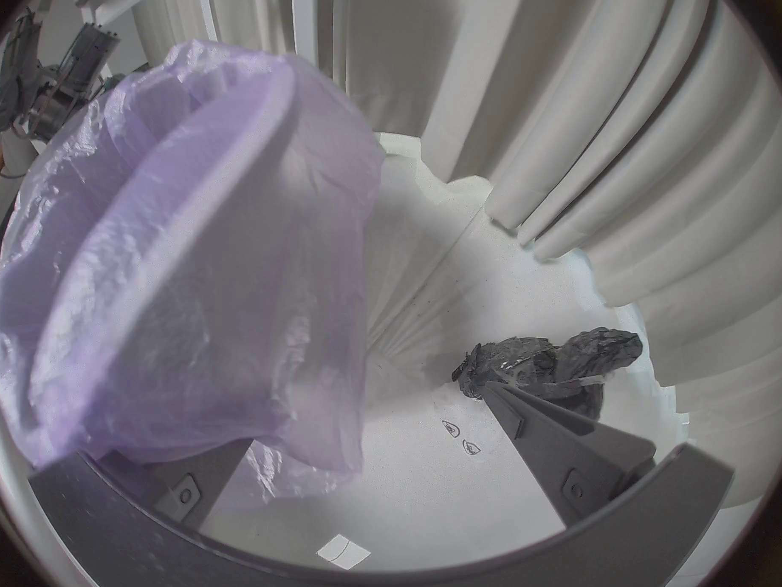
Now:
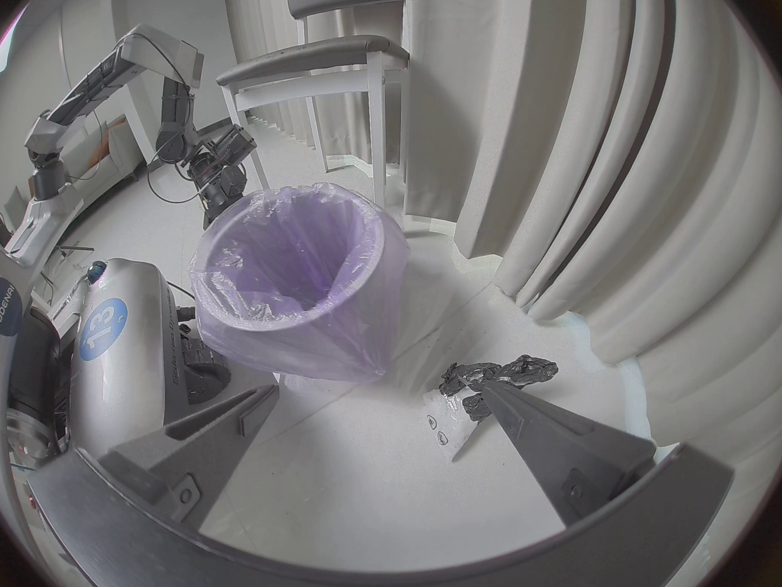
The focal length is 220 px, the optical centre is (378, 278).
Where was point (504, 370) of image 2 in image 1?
[572, 355]
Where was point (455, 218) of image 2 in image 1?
[419, 131]
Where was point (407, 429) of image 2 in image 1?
[416, 440]
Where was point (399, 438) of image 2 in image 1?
[408, 455]
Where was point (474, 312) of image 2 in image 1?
[467, 255]
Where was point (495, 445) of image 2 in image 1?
hidden
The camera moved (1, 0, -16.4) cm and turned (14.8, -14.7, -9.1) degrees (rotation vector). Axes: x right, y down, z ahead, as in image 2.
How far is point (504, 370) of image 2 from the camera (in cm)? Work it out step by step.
Same point in image 1: (572, 355)
Lens distortion: too large to triangulate
Estimated depth ≈ 23.4 cm
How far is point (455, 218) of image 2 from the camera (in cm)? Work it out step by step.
Same point in image 1: (419, 131)
Lens distortion: too large to triangulate
Estimated depth ≈ 57.5 cm
